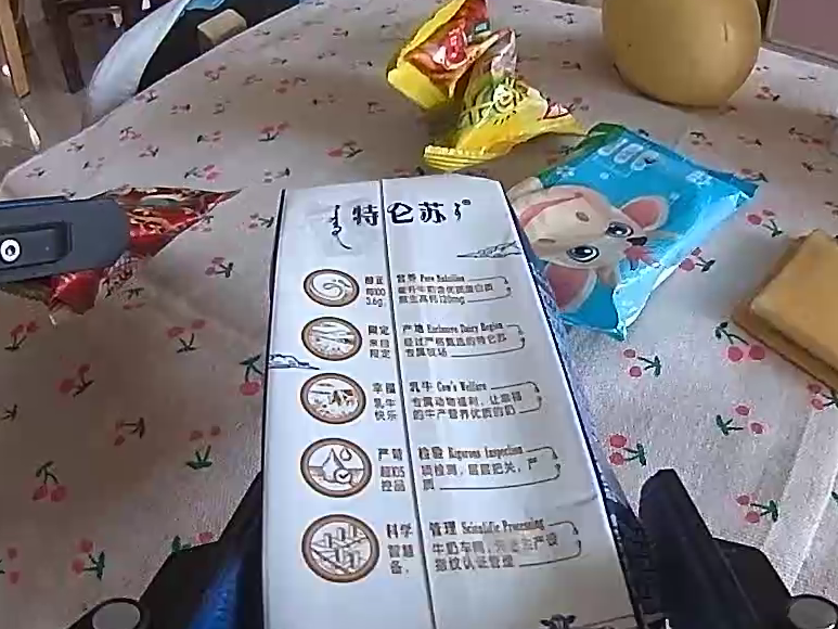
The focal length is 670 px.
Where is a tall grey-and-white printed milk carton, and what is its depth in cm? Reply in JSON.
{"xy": [438, 466], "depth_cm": 10.4}
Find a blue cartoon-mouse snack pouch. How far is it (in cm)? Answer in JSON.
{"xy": [620, 228], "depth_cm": 21.2}
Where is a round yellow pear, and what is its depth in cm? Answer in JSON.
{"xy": [680, 22], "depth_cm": 26.6}
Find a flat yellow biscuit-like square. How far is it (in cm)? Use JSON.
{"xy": [837, 320], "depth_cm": 19.3}
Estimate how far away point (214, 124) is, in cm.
31.1
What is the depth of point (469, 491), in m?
0.101
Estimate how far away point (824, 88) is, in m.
0.321
